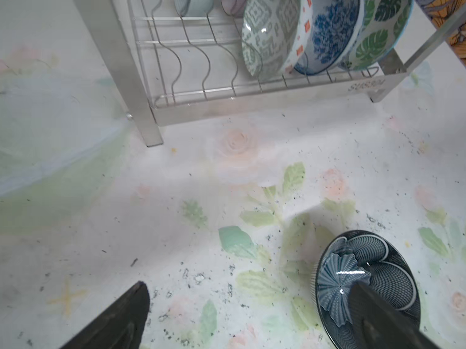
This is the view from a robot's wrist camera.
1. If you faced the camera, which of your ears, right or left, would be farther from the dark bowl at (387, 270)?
right
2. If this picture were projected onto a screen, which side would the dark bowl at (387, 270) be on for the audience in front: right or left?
right
